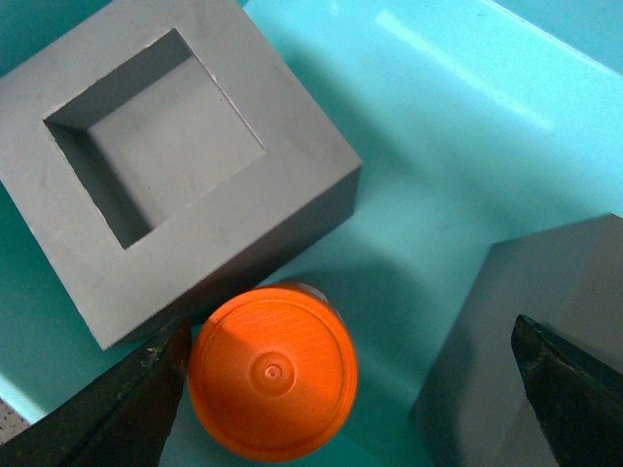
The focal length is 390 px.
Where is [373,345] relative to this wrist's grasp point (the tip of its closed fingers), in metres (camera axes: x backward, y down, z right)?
(-0.077, 0.027, 0.020)

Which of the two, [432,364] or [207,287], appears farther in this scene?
[432,364]

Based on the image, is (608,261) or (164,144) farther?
(164,144)

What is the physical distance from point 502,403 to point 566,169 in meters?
0.130

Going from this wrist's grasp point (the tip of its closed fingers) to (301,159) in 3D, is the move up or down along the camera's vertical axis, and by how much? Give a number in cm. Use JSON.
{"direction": "up", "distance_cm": 4.5}

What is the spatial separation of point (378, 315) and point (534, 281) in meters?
0.074

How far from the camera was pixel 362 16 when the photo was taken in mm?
200

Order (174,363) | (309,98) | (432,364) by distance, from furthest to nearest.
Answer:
1. (432,364)
2. (309,98)
3. (174,363)

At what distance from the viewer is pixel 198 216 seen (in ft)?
0.361

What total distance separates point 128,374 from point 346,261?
0.399ft

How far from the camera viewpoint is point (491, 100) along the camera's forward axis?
18.9 centimetres

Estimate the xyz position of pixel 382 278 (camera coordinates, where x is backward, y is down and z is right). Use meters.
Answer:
(-0.181, 0.019, 0.033)

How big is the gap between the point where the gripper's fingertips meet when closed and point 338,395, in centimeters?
1.7

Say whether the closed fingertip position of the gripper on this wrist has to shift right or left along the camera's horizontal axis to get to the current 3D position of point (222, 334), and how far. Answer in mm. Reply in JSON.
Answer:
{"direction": "left", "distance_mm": 31}

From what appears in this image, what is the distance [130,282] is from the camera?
4.25 inches

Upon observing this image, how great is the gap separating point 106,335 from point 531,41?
22.4 centimetres

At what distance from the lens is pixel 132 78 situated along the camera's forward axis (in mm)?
125

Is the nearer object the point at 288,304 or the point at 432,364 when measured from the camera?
the point at 288,304

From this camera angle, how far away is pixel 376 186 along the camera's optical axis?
18.8 cm

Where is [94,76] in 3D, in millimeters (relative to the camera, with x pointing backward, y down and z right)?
(-119, -50, -67)

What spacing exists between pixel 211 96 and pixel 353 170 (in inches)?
2.22

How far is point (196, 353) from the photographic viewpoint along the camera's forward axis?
98 millimetres

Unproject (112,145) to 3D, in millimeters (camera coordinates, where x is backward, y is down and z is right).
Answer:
(-128, -31, -67)

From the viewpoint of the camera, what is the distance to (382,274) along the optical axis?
0.182 m

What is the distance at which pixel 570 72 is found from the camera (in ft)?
0.615

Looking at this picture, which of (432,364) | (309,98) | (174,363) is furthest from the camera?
(432,364)

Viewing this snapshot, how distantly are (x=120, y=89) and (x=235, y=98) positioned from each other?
0.137 ft
